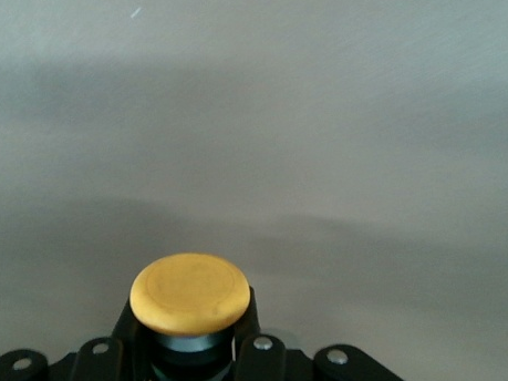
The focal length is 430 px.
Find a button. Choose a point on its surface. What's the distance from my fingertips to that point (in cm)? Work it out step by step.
Where the fingertips would meet: pixel (192, 309), depth ≈ 16.4 cm
Button: pixel (192, 294), depth ≈ 13.2 cm
Ahead = object depth − fingertip depth = 13.2 − 16.4 = -3.2 cm
Right of the fingertips ≈ 0.2 cm
Down from the fingertips ≈ -1.6 cm
Total distance = √(ahead² + right² + down²) = √((-3.2)² + 0.2² + (-1.6)²) = 3.6 cm
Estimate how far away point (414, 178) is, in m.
0.214
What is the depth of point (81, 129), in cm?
22.9
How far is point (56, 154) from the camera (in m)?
0.234
